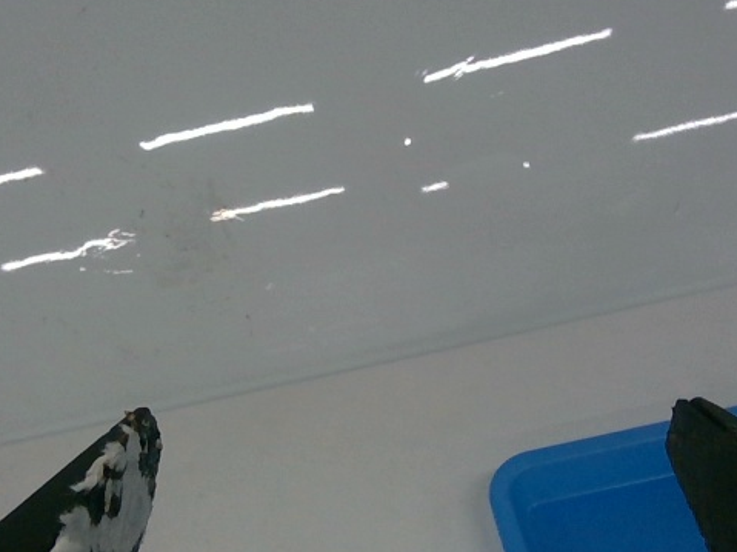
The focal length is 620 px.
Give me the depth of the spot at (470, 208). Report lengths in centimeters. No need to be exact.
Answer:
59 centimeters.
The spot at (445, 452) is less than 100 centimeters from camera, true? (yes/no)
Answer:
Yes.
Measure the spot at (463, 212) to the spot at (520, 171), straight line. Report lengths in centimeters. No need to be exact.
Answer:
6 centimeters.
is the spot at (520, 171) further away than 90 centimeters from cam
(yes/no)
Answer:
No.
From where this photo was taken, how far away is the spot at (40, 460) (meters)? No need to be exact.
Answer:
0.59 meters.
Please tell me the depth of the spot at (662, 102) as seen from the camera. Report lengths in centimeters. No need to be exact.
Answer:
57 centimeters.
